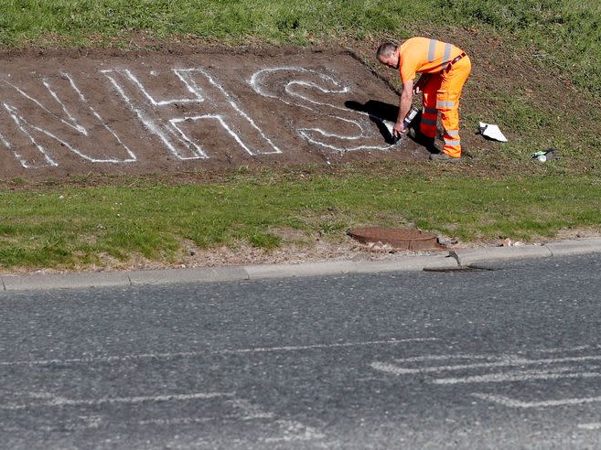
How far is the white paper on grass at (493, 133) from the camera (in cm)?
3068.7
